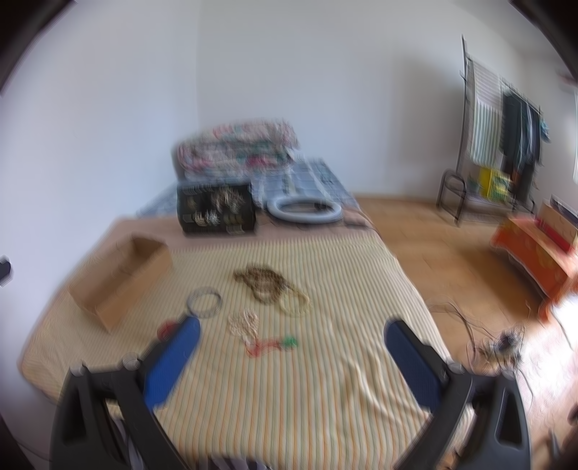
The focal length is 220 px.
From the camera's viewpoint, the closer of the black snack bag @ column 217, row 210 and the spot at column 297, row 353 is the spot at column 297, row 353.
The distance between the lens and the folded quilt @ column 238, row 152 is 48.5 inches.
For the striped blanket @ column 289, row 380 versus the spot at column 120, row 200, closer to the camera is the striped blanket @ column 289, row 380.
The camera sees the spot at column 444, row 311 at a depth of 30.0 inches.
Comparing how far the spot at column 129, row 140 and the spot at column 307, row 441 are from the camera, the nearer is the spot at column 307, row 441.
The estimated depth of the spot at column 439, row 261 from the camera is 41.5 inches.
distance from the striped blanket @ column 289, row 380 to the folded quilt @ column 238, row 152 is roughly 50.0 inches
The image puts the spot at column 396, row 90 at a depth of 53.1 inches.
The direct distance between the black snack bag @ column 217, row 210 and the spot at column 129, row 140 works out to 26.2 inches.
